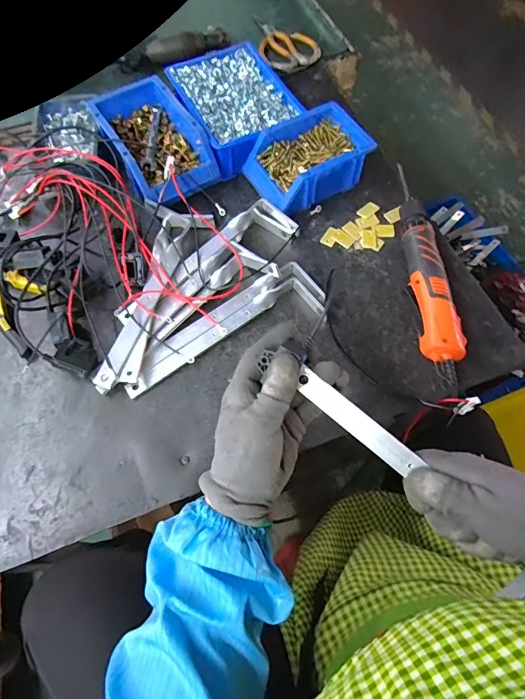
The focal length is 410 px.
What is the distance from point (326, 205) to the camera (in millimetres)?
595

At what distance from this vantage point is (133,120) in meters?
0.601

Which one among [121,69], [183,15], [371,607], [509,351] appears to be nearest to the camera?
[371,607]

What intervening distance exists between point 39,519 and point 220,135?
528 mm

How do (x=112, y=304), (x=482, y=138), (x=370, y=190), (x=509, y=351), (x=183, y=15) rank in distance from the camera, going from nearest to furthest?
(x=509, y=351) < (x=112, y=304) < (x=370, y=190) < (x=183, y=15) < (x=482, y=138)

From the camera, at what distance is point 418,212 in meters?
0.538

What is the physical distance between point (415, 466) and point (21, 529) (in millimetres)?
384

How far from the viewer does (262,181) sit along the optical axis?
566mm

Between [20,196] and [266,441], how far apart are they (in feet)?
1.707

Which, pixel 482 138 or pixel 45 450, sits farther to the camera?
pixel 482 138

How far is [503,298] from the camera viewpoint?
105.7 cm

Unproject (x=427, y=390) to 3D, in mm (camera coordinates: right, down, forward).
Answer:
(189, 47, 465)

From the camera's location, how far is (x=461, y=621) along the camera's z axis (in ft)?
0.801

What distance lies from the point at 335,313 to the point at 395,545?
304mm

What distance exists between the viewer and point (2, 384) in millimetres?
473

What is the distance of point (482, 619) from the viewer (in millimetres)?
240

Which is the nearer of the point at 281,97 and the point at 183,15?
the point at 281,97

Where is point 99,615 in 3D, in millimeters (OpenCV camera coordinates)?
(-152, 248, 379)

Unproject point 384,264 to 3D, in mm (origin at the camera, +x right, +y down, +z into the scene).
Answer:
(164, -114, 546)

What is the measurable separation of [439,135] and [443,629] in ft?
6.475

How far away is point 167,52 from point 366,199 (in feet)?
1.402

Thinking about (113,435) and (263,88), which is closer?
(113,435)

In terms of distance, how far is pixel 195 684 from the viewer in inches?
10.50
